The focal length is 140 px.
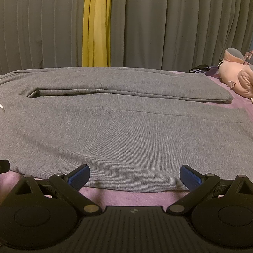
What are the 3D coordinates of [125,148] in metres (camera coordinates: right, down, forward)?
(-0.002, 0.036, 0.232)

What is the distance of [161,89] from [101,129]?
0.726ft

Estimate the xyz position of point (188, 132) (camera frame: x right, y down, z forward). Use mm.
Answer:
(122, 11, 266)

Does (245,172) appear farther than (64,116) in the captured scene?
No

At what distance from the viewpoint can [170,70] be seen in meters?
1.194

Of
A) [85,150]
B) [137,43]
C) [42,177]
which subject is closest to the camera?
[42,177]

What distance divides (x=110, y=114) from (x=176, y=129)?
0.457ft

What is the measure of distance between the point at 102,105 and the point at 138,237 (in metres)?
0.309

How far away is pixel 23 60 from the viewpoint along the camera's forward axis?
3.200ft

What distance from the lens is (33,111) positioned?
29.5cm

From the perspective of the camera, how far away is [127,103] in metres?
0.336

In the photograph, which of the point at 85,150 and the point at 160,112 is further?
the point at 160,112

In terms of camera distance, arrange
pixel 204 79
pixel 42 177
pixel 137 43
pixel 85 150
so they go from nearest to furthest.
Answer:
pixel 42 177, pixel 85 150, pixel 204 79, pixel 137 43

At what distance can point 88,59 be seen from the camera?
108.1 centimetres

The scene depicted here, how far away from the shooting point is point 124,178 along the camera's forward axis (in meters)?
0.188

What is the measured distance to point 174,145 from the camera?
0.789ft

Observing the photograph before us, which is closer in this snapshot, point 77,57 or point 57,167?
point 57,167

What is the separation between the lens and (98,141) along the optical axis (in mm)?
246

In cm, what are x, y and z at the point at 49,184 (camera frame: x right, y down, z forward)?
(-5.0, 3.6, 7.7)

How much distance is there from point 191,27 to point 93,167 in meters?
1.301

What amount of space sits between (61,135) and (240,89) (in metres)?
0.597

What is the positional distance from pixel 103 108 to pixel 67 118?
83 millimetres

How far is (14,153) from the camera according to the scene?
207 millimetres
